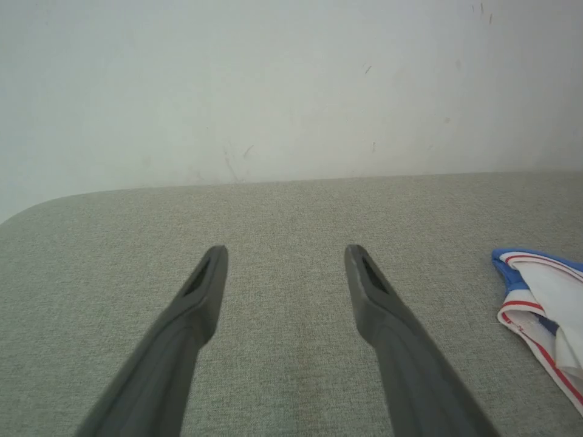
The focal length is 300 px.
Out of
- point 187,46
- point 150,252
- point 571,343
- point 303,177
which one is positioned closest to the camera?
point 571,343

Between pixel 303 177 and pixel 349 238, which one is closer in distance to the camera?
pixel 349 238

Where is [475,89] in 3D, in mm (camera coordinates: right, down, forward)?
(314, -221, 495)

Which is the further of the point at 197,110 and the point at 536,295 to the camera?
the point at 197,110

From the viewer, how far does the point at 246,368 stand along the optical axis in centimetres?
19.0

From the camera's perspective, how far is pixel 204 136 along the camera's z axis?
0.53 meters

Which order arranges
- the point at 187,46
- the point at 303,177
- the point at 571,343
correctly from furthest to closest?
the point at 303,177
the point at 187,46
the point at 571,343

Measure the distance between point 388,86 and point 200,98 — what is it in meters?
0.31

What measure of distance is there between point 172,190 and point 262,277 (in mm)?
227

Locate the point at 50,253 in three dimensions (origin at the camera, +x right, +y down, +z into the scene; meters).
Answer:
(-0.244, 0.035, 0.304)

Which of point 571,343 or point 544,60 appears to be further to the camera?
point 544,60

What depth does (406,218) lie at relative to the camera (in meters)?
0.31

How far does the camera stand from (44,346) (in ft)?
0.70

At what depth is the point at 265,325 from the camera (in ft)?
0.70

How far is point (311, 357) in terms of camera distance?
0.19m

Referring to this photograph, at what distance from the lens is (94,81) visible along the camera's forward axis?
0.47m

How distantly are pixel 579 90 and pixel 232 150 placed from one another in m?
0.63

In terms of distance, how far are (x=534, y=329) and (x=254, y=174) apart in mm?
476

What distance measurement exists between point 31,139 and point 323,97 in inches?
20.43

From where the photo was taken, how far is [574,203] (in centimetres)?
31.4

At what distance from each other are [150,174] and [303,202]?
0.36 metres

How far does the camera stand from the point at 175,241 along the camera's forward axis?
305 mm

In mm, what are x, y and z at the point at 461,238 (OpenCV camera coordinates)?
(160, 19, 279)
